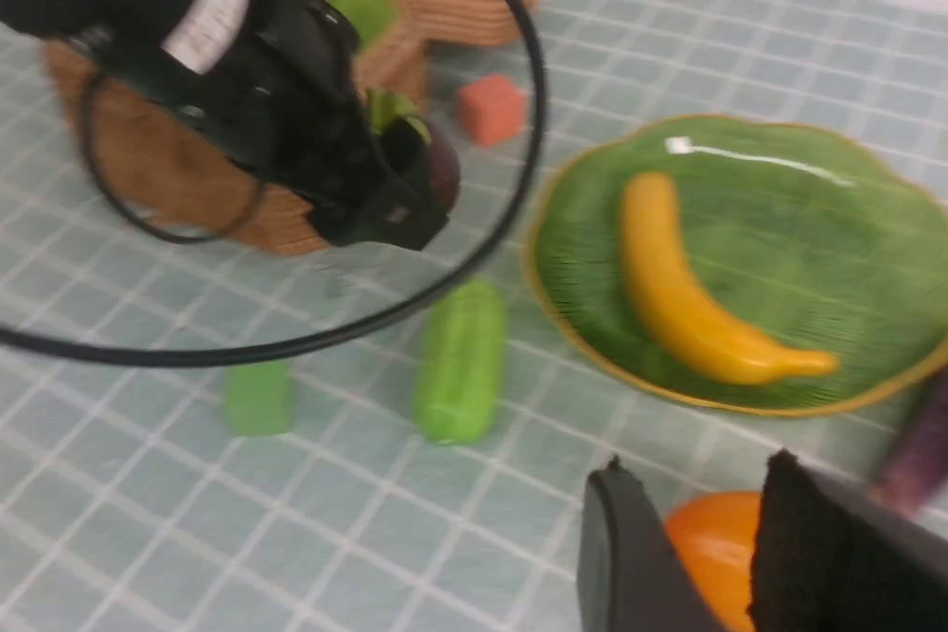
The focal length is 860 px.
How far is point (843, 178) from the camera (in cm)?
56.3
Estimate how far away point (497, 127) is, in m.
0.67
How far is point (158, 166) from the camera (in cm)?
61.2
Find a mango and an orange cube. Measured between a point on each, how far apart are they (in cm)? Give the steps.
Mango: pixel (714, 546), depth ~ 38.9 cm
Orange cube: pixel (493, 106), depth ~ 65.5 cm
Offset in the image plane ~ 27.4 cm
Depth offset = 65.5 - 38.9 = 26.6 cm
Straight-line distance = sqrt(offset in the image plane**2 + depth offset**2) = sqrt(27.4**2 + 26.6**2) = 38.2 cm
